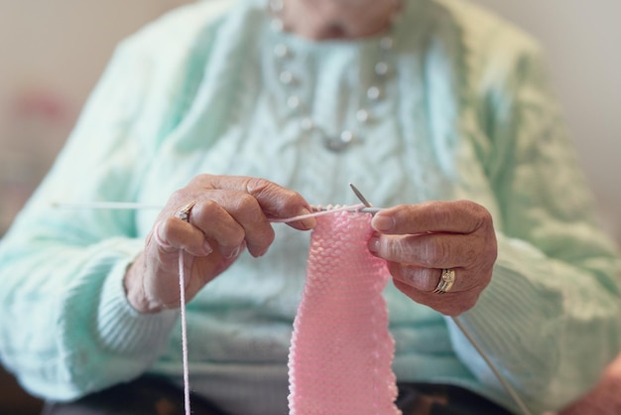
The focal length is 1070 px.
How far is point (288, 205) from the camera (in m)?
0.664
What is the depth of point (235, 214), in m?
0.664
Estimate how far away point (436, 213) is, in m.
0.665
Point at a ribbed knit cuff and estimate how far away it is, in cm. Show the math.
Location: (129, 320)
Endpoints: (104, 282), (153, 349)
Size in pixels = √((153 − 104)² + (349 − 282)²) = 83 px
Physical size ≈ 6.1 cm
Depth = focal length × physical size / size in pixels = 1070 × 6.1 / 83 = 78.6 cm
